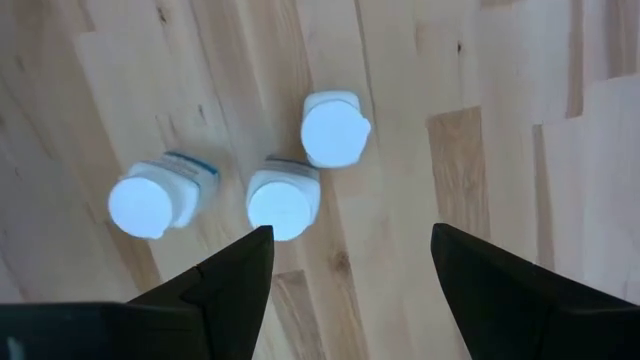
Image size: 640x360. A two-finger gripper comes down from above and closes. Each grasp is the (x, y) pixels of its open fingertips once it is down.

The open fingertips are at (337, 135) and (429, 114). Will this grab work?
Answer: No

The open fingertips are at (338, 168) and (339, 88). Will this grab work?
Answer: Yes

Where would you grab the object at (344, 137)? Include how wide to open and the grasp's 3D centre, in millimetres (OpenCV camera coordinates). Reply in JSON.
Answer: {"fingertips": [[294, 155], [372, 103]], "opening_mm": 62, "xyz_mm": [6, -36, 217]}

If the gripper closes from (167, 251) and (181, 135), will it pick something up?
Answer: Yes

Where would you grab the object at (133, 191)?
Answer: [[129, 148], [196, 235]]

